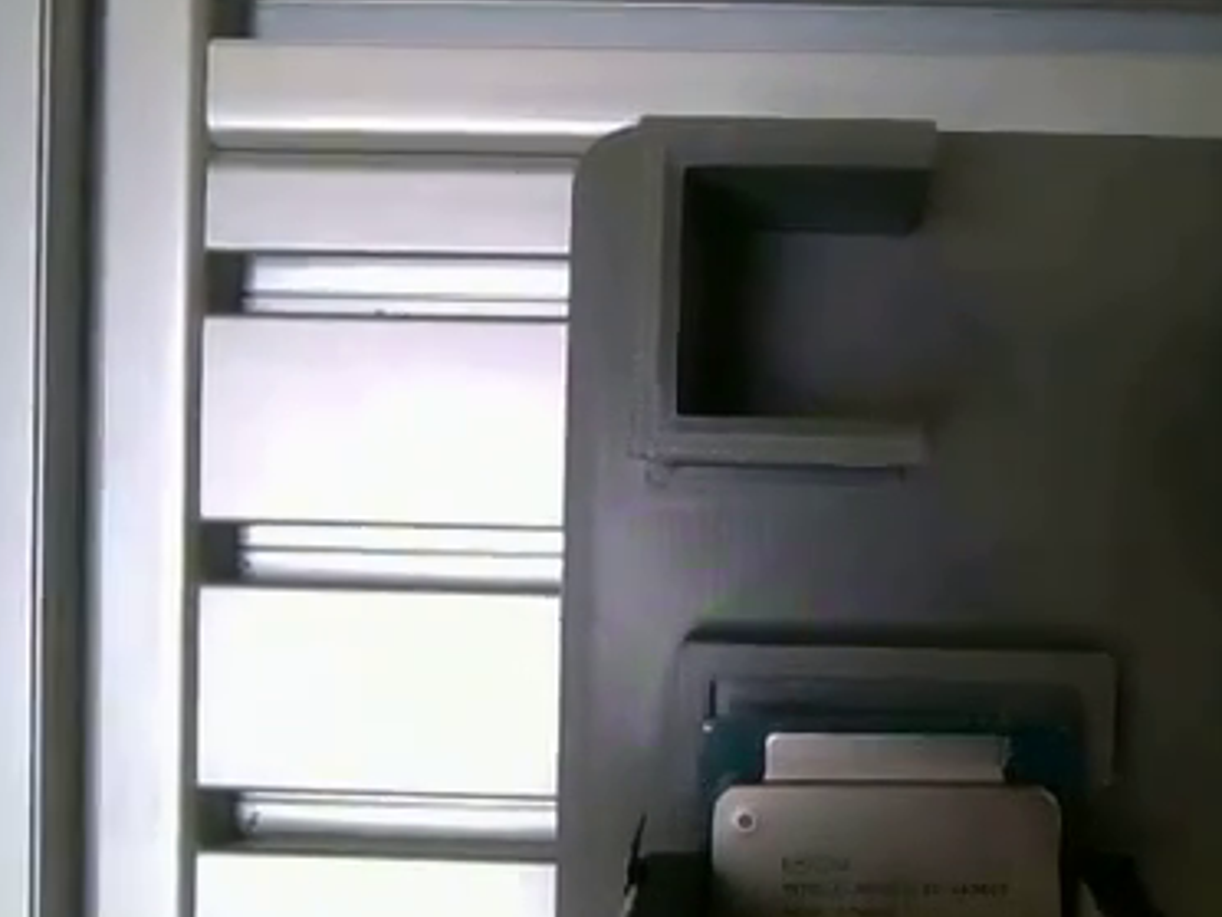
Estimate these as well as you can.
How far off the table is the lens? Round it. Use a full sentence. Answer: The camera is 0.19 m above the table.
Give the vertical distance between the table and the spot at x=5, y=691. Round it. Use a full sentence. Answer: Measured up from the table, the spot at x=5, y=691 is at 0.00 m.
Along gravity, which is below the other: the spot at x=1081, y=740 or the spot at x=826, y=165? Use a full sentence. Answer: The one that's lower is the spot at x=1081, y=740.
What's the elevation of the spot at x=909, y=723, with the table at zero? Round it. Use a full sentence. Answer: Relative to the table, the height of the spot at x=909, y=723 is 0.02 m.
